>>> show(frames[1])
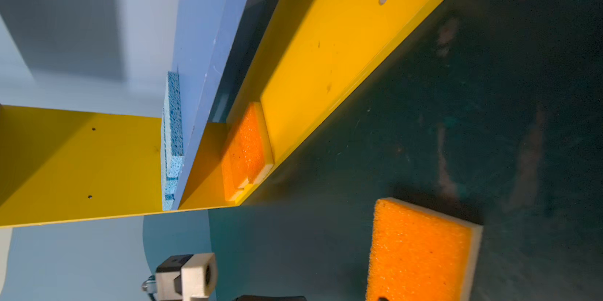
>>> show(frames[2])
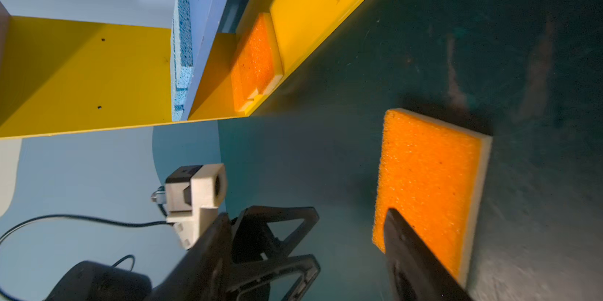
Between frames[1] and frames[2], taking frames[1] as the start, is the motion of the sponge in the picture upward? yes
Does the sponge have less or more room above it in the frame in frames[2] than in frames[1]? less
